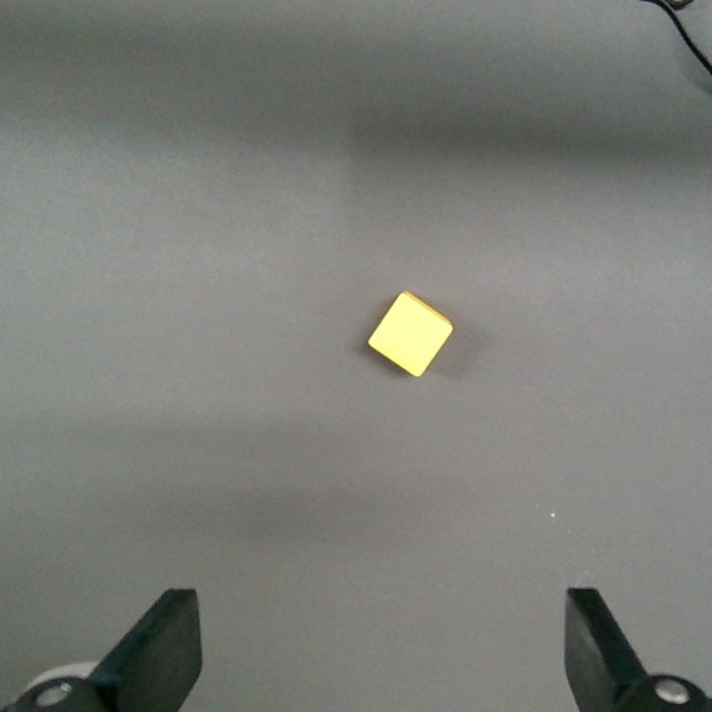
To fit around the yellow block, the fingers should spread 50 mm.
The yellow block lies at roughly 494 mm from the camera.
